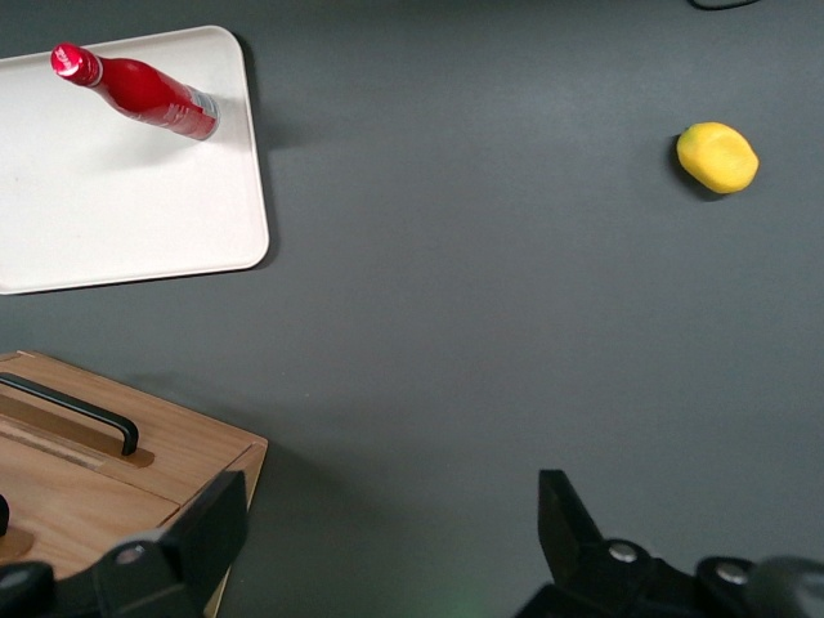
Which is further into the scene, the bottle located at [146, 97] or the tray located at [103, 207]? the tray
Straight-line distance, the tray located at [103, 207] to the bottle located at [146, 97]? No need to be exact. 21 centimeters
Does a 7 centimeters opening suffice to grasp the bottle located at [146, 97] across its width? yep
